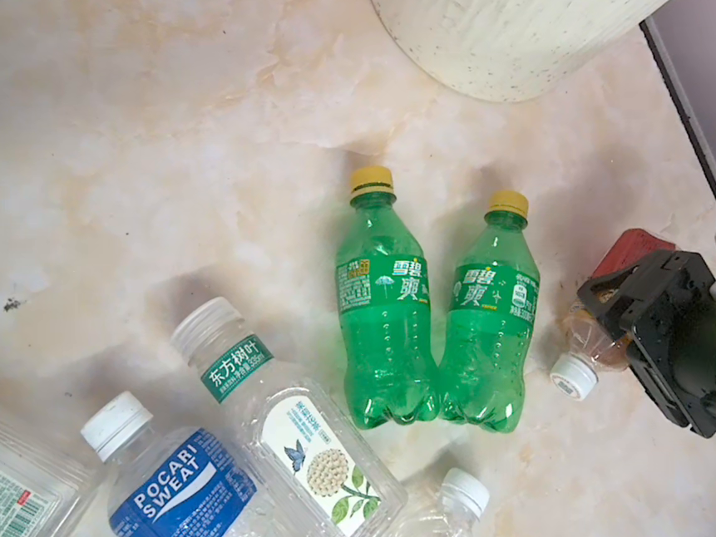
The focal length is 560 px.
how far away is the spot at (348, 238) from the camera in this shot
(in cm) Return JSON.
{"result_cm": 37.6}

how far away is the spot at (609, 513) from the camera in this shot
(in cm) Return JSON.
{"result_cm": 41.6}

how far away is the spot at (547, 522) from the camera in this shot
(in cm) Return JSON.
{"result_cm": 40.3}

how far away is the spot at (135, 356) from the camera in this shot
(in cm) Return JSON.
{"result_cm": 36.2}

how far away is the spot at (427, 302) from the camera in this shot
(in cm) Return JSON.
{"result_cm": 36.0}

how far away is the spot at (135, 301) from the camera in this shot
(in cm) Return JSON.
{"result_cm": 36.8}

